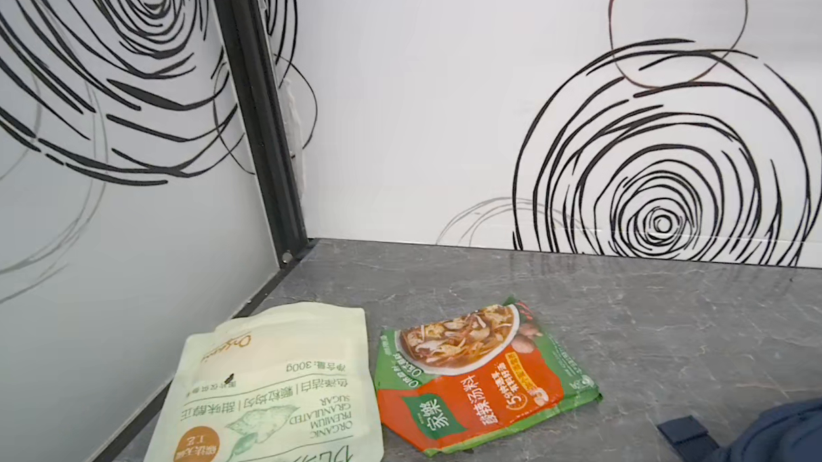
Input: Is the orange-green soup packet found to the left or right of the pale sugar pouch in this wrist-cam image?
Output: right
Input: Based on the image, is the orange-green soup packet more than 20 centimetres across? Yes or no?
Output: no
